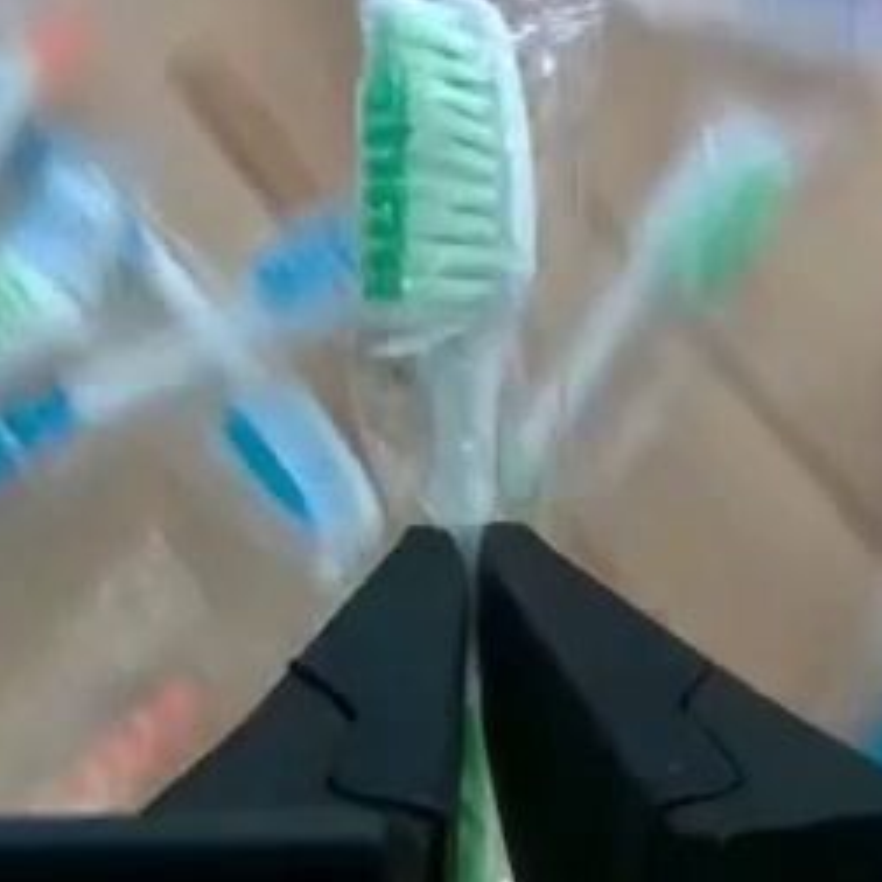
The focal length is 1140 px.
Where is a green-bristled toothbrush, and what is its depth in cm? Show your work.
Location: (719, 201)
Opposite edges: (522, 499), (773, 123)
Span in pixels = sqrt((773 - 522)^2 + (499 - 123)^2) = 452 px
Real span ≈ 7.7 cm
Depth = focal length * real span / span in pixels = 1140 * 7.7 / 452 = 19.4 cm
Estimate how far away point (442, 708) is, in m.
0.070
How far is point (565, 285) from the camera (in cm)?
19.3
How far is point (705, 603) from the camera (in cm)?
17.9
